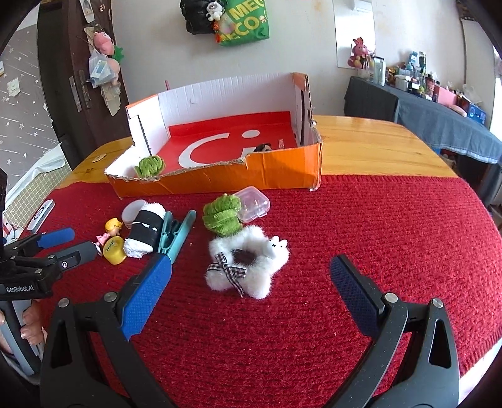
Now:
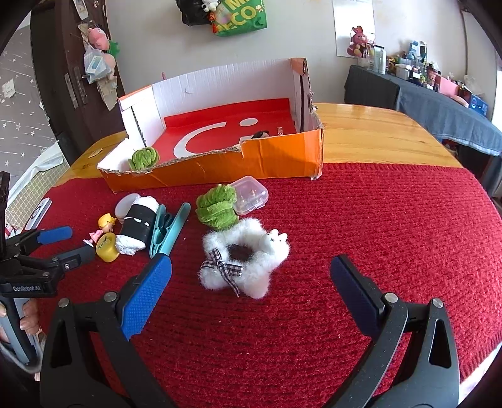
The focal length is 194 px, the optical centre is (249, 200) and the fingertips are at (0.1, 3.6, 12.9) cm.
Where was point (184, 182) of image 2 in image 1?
[190, 190]
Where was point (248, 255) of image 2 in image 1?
[251, 259]
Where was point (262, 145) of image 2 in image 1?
[265, 158]
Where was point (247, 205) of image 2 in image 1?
[250, 213]
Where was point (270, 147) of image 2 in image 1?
[272, 160]
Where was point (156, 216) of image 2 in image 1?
[164, 222]
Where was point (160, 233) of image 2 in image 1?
[168, 238]
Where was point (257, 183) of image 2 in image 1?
[260, 193]
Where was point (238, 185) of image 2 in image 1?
[242, 195]
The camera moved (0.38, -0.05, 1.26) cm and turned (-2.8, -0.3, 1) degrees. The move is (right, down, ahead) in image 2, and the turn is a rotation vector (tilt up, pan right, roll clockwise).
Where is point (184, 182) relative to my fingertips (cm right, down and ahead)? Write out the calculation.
Match in image 1: (190, 190)
Lens distortion: small
With the camera's turn undone = (190, 190) rotated by (2.8, 0.3, -1) degrees = (191, 182)
Disparity in x = 191 − 184 = 7 px, too small to triangulate
Estimated depth ≈ 20.7 cm
Right of the camera ≈ -7.1 cm
Down from the camera ≈ -2.0 cm
Offset = (right, down, depth) − fingertips = (-7.1, -2.0, 20.7) − (0.1, 3.6, 12.9) = (-7.2, -5.6, 7.8) cm
Would closing now pinch that exact spot? no
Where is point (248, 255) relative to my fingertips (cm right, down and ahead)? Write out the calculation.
Match in image 1: (251, 259)
Lens distortion: small
With the camera's turn undone = (251, 259) rotated by (2.8, 0.3, -1) degrees = (253, 249)
Disparity in y = 249 − 255 = -6 px, too small to triangulate
Estimated depth ≈ 12.8 cm
Right of the camera = (x − centre x) × depth ÷ focal length = (248 − 249) × 12.8 ÷ 194 = -0.1 cm
Down from the camera = (y − centre y) × depth ÷ focal length = (255 − 200) × 12.8 ÷ 194 = 3.6 cm
Offset = (right, down, depth) − fingertips = (-0.1, 3.6, 12.8) − (0.1, 3.6, 12.9) = (-0.2, 0.0, -0.1) cm
Would closing now pinch that exact spot? yes
